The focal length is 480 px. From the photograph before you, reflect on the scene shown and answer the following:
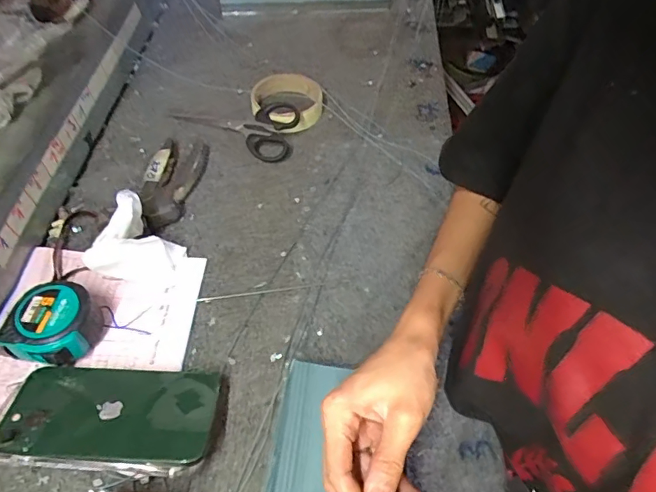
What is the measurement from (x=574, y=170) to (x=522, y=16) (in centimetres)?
174.3

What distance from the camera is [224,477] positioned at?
13.47 inches

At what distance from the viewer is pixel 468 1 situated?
1532 millimetres

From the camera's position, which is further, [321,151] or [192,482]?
[321,151]

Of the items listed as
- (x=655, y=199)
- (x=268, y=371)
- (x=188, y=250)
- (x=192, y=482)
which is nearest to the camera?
(x=655, y=199)

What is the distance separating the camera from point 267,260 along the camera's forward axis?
0.461 metres

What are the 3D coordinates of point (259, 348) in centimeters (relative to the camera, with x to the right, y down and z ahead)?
(-5.8, 8.7, 40.3)

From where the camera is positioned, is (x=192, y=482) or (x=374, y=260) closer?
(x=192, y=482)

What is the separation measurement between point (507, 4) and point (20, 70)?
1609mm

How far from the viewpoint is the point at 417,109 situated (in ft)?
1.976

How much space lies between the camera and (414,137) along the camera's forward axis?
57.1cm

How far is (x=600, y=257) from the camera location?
0.209 metres

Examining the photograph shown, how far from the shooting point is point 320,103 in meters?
0.578

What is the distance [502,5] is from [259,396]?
5.450 ft

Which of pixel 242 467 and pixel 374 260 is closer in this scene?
pixel 242 467

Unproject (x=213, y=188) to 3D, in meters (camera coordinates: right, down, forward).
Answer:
(-0.124, -0.062, 0.518)

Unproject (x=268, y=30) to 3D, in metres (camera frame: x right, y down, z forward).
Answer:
(-0.088, -0.317, 0.708)

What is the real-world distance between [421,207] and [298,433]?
0.265m

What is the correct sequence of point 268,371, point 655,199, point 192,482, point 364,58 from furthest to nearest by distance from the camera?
1. point 364,58
2. point 268,371
3. point 192,482
4. point 655,199

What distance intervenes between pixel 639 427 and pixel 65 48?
1.906ft

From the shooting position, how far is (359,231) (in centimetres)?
48.2

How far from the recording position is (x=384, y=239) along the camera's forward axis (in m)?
0.478

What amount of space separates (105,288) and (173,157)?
0.181 m
